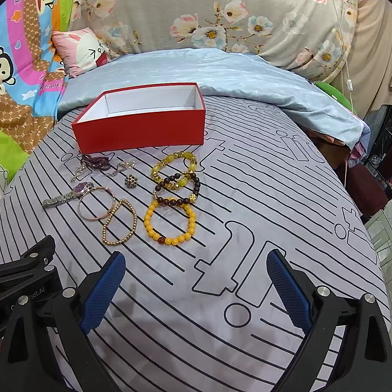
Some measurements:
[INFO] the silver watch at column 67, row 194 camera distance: 23.4 cm
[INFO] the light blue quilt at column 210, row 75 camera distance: 56.2 cm
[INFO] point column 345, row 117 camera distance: 50.9 cm
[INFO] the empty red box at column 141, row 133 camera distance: 28.4 cm
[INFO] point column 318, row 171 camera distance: 28.7 cm
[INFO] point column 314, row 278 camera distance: 16.7 cm
